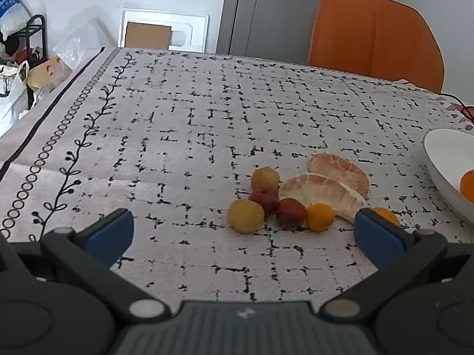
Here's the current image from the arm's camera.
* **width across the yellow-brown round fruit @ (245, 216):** 1in
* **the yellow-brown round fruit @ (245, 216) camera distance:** 10in
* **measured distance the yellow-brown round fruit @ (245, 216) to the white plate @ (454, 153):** 13in
